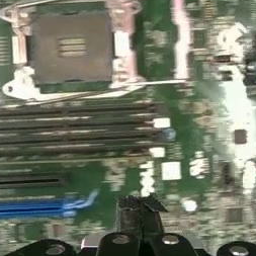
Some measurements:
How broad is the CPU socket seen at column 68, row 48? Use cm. Best guess: 8.7 cm.
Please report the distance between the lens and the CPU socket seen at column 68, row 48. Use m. Estimated at 0.292 m.
